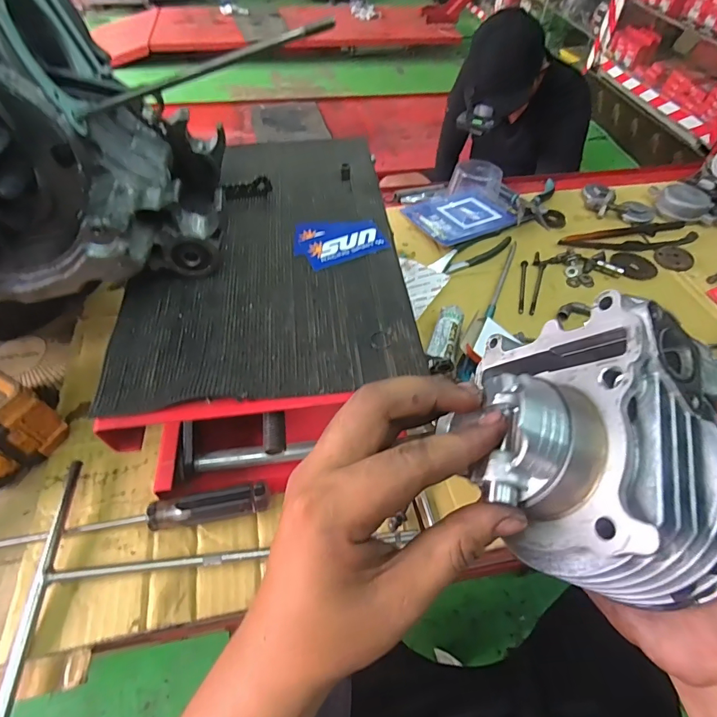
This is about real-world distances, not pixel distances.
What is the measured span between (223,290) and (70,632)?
283 millimetres

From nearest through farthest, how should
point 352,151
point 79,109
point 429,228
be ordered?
point 79,109, point 352,151, point 429,228

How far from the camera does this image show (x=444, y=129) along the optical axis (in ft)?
4.54

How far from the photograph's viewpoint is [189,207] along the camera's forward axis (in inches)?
16.23

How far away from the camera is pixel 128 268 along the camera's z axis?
0.30 metres

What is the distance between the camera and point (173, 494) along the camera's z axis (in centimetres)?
37.5

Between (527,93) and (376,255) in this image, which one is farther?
(527,93)

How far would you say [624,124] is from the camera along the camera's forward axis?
2268 mm

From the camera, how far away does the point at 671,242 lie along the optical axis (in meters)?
0.65

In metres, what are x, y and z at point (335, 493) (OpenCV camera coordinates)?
(-0.009, 0.053, 0.165)

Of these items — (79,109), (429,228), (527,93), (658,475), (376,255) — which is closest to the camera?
(658,475)

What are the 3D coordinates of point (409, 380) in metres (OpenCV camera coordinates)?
(0.023, 0.010, 0.188)

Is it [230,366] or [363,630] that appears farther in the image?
[230,366]

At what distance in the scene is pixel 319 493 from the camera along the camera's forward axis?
167 mm

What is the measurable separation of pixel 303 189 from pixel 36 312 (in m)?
0.39

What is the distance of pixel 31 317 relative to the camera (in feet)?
1.74

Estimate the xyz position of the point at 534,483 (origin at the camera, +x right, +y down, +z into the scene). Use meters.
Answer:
(0.072, 0.051, 0.173)

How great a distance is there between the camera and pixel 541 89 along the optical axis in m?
1.17

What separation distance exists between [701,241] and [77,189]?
0.82m

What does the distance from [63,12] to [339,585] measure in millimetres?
416

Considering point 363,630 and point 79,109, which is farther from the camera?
point 79,109

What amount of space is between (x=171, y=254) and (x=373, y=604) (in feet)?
0.94

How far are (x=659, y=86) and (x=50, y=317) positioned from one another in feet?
9.01
